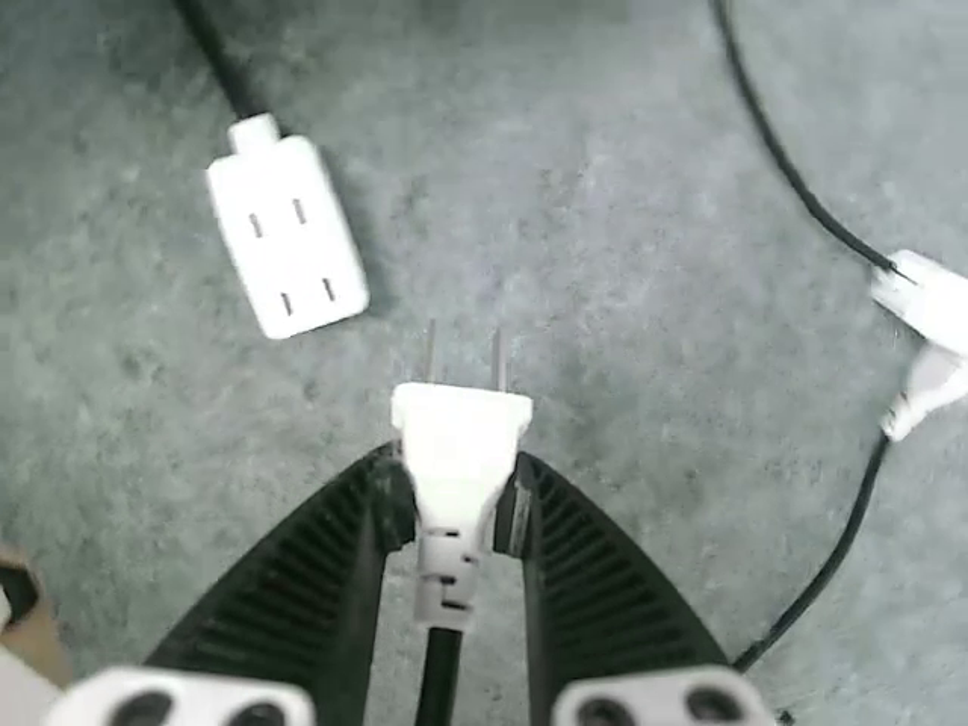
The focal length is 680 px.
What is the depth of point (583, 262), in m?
0.22
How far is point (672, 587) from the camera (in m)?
0.09
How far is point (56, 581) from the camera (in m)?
0.22
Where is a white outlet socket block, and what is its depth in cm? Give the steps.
Position in the image: (288, 242)
Edges: (242, 119), (322, 325)
Size in the image = sqrt((322 - 242)**2 + (325 - 119)**2) = 221 px
Real size ~ 5.8 cm
Depth = focal length * real size / size in the image = 680 * 5.8 / 221 = 17.8 cm
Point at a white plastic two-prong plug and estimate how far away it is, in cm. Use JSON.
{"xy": [459, 431], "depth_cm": 12.0}
